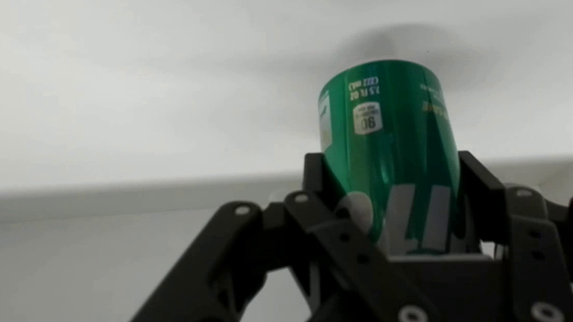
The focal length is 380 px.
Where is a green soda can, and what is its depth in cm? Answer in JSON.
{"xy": [390, 157], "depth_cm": 13.1}
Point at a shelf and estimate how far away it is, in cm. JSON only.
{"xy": [165, 80], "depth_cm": 23.9}
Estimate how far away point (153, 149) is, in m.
0.31
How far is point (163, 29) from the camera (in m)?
0.20
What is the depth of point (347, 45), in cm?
22.4
